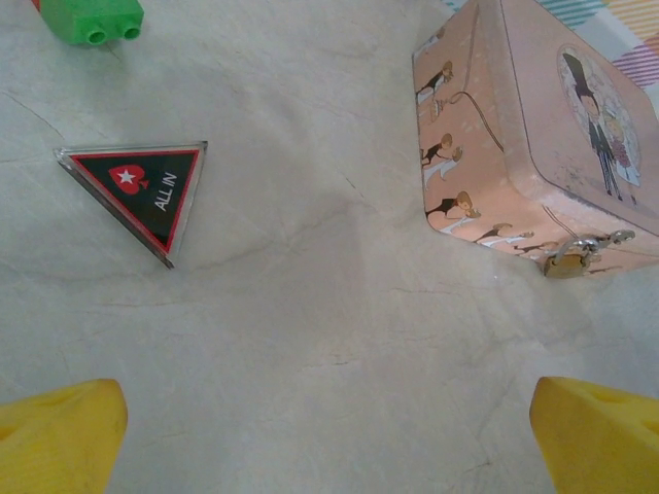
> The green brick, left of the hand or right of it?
Left.
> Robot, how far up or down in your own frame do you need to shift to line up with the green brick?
Up 86 mm.
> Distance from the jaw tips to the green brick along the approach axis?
Around 135 mm.
